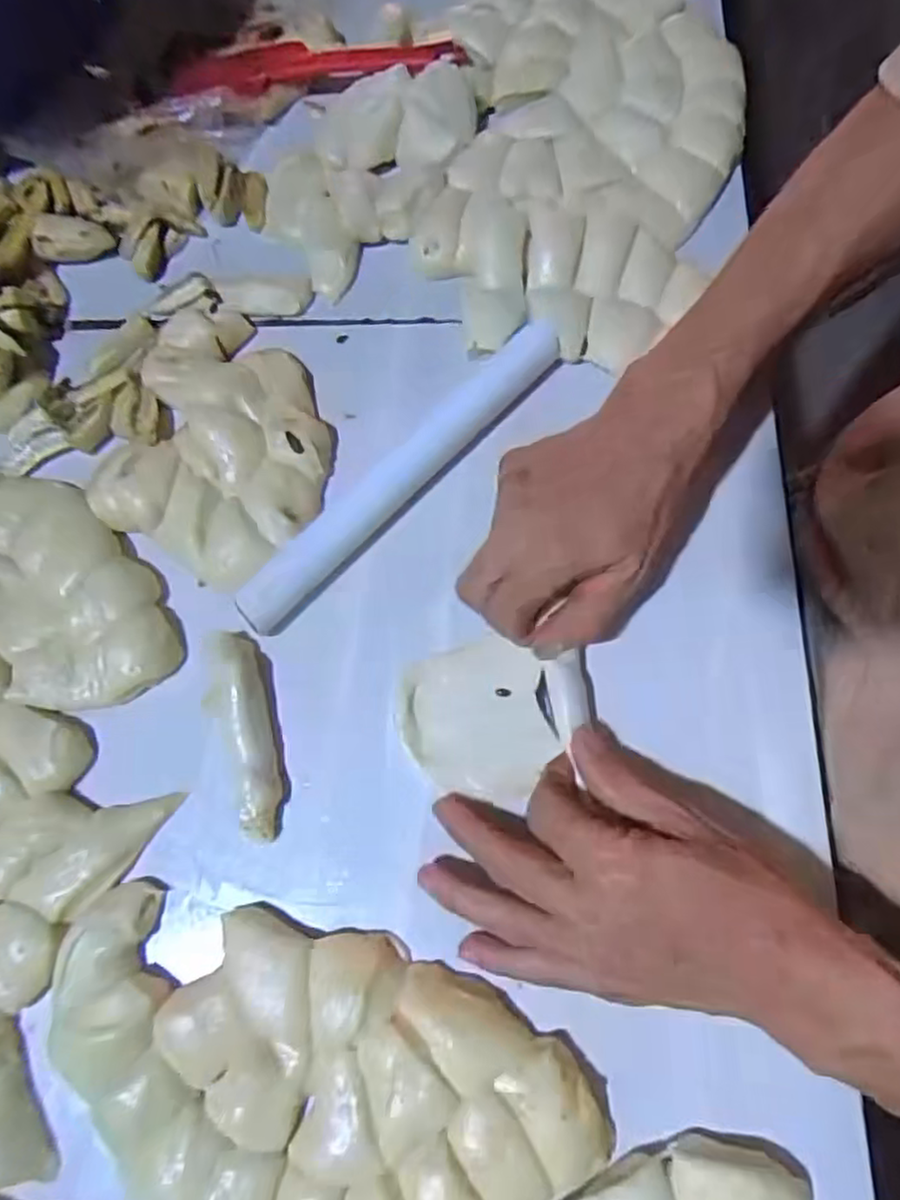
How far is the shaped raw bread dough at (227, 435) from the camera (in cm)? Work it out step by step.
Edge pixels: (245, 320), (114, 530)
Actual size ≈ 14.0 cm
Apparent size = sqrt((245 - 114)^2 + (530 - 320)^2) = 248 px
Focal length ≈ 690 px
Depth = focal length * actual size / apparent size = 690 * 14.0 / 248 = 39.0 cm
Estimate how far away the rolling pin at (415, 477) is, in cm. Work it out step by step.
Edge pixels: (246, 623), (554, 330)
Actual size ≈ 23.4 cm
Apparent size = sqrt((554 - 246)^2 + (623 - 330)^2) = 425 px
Depth = focal length * actual size / apparent size = 690 * 23.4 / 425 = 38.0 cm
